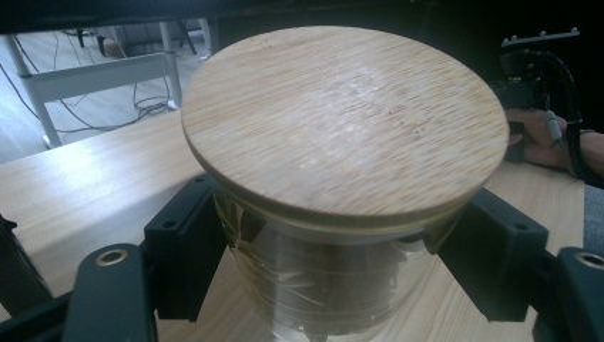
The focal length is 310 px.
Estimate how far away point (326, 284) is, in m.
0.065
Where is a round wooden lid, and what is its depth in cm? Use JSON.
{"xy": [345, 124], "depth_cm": 6.3}
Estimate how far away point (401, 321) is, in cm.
23.6
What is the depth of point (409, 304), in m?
0.249
